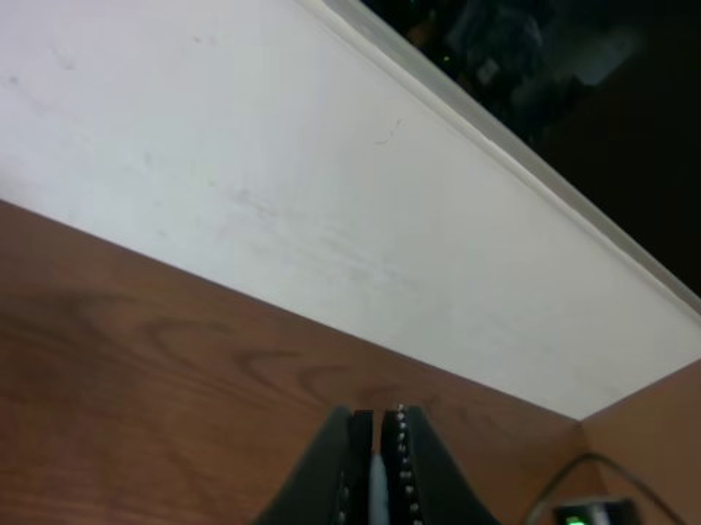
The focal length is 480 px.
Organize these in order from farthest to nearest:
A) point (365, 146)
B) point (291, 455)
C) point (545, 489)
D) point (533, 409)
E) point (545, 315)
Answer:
point (533, 409) > point (545, 489) > point (545, 315) > point (291, 455) > point (365, 146)

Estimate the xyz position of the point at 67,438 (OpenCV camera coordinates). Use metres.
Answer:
(-0.247, 0.154, 0.426)

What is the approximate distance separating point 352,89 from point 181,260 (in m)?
0.30

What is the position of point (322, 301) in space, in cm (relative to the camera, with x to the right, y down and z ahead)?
(-4.0, 5.6, 69.0)

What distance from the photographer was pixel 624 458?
0.99 meters

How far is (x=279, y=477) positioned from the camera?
53.1 cm

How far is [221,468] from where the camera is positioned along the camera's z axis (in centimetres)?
49.5

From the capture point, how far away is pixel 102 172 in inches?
20.07

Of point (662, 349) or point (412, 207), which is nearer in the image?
point (412, 207)

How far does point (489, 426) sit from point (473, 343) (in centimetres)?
17.1

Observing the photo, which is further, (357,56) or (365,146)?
(365,146)

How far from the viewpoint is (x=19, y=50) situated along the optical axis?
420mm

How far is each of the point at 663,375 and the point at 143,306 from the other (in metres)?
1.02

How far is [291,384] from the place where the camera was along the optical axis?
62.1cm

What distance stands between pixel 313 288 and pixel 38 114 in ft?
1.19

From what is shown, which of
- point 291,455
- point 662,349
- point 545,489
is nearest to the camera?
point 291,455

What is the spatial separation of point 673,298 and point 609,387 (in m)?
0.30

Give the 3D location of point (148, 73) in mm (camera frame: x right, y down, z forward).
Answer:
(-184, -173, 441)

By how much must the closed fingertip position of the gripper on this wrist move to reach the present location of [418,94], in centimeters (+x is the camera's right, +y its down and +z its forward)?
(6.4, -20.4, 37.9)

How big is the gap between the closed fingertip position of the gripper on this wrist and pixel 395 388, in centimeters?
67.5

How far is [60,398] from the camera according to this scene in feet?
1.45

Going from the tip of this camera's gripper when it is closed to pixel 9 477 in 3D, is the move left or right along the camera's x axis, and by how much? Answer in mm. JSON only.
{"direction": "left", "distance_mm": 272}

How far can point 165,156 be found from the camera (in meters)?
0.50

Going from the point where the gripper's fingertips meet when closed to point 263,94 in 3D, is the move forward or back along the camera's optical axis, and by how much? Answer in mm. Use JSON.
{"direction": "forward", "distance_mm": 368}

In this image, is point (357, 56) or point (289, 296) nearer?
point (357, 56)

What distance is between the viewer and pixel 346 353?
0.72 meters

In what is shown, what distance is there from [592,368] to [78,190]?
0.92m
